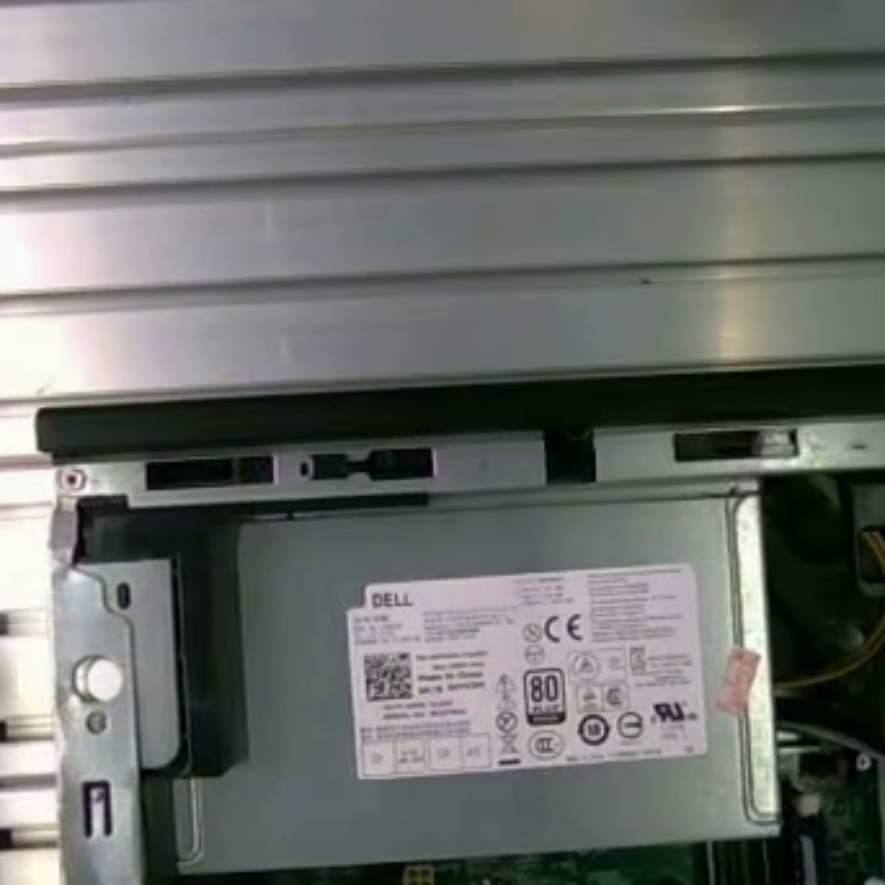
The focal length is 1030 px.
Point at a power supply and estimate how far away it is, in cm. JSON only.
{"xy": [481, 690], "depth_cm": 22.4}
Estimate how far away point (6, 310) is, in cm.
38.1
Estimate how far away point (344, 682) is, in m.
0.224
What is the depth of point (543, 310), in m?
0.386
